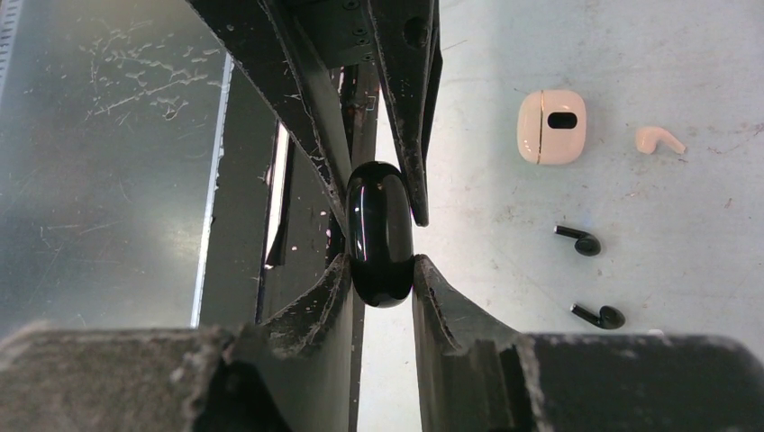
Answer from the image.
### Looking down the gripper's axis, how far ahead of the tips is the beige case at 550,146? Reply in plain English.
Still 12.4 centimeters.

### Looking down the gripper's axis, how far ahead of the tips is the earbud at 611,319? Reply in plain English.
Still 2.3 centimeters.

### How far do I need to slide sideways to line up with the beige case? Reply in plain English.
Around 11.3 centimeters to the right.

